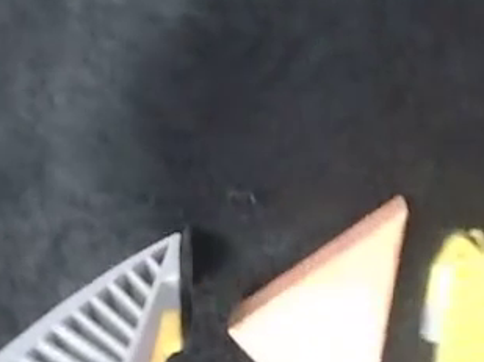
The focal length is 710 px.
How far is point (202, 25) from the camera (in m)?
0.103
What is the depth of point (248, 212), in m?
0.113
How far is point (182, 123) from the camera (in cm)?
10.8
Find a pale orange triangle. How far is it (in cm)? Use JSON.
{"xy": [321, 331], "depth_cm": 11.5}
